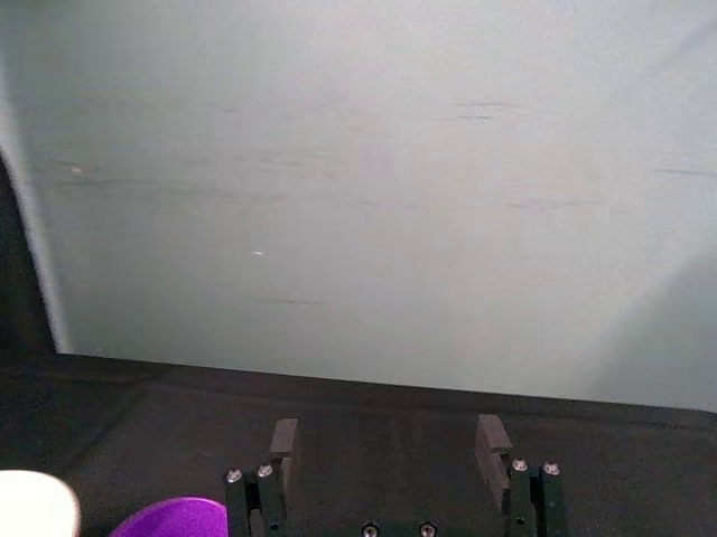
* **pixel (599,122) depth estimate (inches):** 24
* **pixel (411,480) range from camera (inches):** 14
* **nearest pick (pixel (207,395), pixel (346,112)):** pixel (207,395)
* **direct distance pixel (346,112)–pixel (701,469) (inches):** 23
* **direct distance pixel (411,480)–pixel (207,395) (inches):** 9
